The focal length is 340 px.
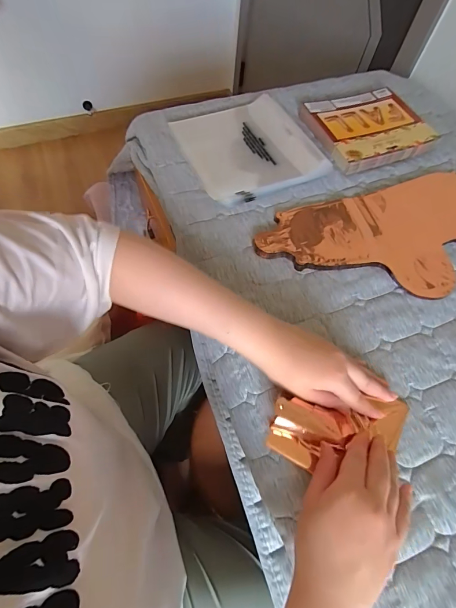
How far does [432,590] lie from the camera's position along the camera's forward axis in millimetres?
311

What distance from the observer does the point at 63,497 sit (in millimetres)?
259

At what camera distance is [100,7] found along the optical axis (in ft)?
3.738

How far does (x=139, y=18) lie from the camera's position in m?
1.181

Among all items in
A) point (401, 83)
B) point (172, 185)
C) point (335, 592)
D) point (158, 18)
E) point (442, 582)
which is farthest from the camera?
point (158, 18)

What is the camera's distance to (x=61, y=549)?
0.749 feet

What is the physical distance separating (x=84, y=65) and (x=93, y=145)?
30.3 cm

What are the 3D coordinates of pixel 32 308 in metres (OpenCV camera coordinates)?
(-0.186, 0.005, 0.320)

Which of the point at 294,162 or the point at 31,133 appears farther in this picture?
the point at 31,133

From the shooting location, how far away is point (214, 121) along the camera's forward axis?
589 mm

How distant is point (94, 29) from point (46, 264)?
138.0 cm

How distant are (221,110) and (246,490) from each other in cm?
63.7

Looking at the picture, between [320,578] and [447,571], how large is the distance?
0.484ft

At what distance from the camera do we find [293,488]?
1.171 ft

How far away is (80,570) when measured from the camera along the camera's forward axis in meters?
0.237

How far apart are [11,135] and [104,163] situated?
0.366m

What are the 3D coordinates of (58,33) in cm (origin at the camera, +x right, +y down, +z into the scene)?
(-64.6, -102.6, 127.8)

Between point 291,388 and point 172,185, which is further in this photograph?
point 172,185

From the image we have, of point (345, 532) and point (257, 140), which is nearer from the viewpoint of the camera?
point (345, 532)

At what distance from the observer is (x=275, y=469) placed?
37.7 cm

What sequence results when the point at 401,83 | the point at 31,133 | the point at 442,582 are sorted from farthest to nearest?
the point at 31,133, the point at 401,83, the point at 442,582

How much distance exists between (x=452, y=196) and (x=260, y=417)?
0.487 metres

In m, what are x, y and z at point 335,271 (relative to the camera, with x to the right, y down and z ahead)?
(0.153, -0.046, 0.476)
